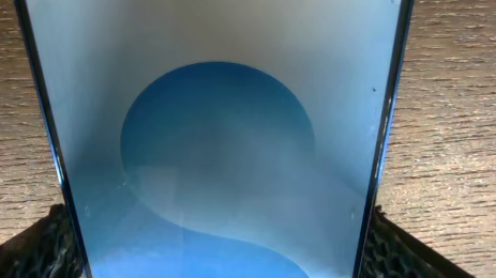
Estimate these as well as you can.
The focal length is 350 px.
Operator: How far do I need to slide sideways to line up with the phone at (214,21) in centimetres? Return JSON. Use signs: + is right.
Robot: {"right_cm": -0.2}
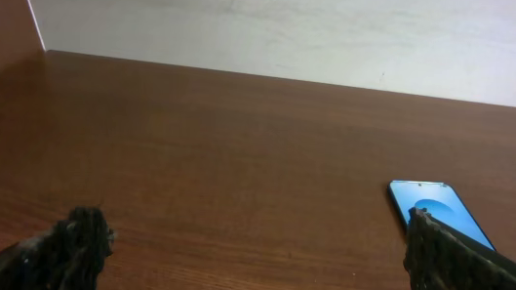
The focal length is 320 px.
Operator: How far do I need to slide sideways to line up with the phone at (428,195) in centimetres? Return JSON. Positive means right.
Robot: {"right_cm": 18.6}
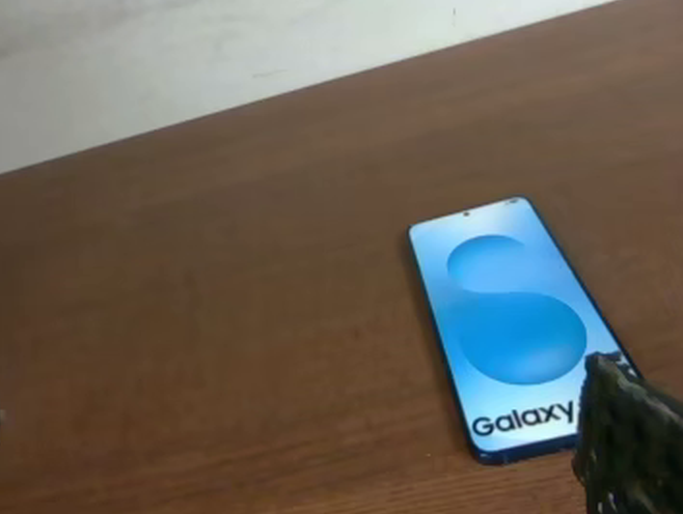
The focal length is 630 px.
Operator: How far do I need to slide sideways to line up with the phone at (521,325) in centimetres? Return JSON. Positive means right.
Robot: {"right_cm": 10.8}
